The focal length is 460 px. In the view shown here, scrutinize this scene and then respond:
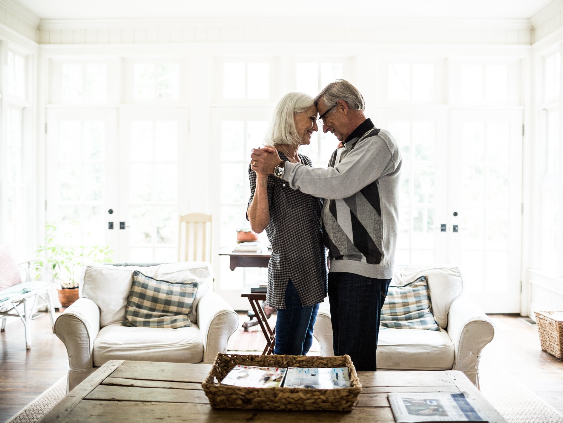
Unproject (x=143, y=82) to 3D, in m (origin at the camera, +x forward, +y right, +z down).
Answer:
(4.93, -1.48, -1.39)

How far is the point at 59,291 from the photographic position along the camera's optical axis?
462 cm

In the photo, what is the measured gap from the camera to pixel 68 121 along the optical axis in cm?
495

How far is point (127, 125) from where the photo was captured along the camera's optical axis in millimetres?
4885

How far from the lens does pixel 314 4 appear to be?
4279 millimetres

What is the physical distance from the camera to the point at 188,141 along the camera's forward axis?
4851 mm

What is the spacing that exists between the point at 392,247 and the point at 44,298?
11.8 ft

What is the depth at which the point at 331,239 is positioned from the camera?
1639 mm

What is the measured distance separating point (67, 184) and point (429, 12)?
4134 mm

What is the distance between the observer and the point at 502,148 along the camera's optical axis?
15.6 ft

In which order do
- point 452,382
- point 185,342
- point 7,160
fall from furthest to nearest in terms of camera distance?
point 7,160
point 185,342
point 452,382

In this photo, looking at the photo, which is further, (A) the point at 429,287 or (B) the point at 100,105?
(B) the point at 100,105

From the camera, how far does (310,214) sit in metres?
1.69

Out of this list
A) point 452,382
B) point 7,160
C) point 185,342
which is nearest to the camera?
point 452,382

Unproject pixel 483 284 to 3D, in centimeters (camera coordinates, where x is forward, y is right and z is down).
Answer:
(480, 215, 78)

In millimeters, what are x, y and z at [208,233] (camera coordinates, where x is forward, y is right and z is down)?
(4478, -711, 212)

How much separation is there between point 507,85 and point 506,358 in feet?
9.42

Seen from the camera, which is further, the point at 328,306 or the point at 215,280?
the point at 215,280

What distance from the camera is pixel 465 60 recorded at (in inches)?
187

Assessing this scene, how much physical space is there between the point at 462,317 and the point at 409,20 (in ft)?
10.6

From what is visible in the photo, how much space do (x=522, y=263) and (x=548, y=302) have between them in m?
0.54

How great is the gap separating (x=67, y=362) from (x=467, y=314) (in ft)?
8.84
